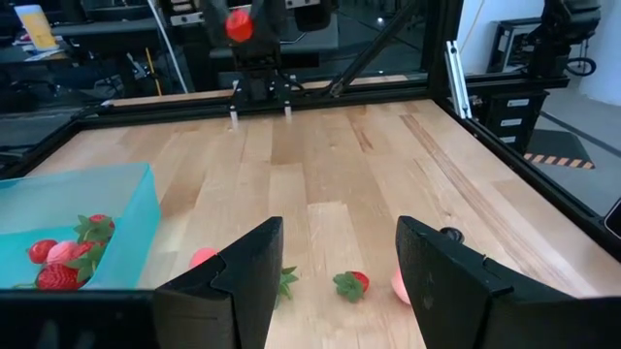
1. Relative to the pink fruit near (61, 252), is steering to the right a move toward or away from it?
away from
2. If horizontal pixel positions are counted from the image's right edge, is the pink fruit near (61, 252)'s value larger or smaller than the gripper's?
larger
3. Turning the camera which way, left or right, would fail to move the red strawberry near (40, 248) toward the centre of the frame?
right
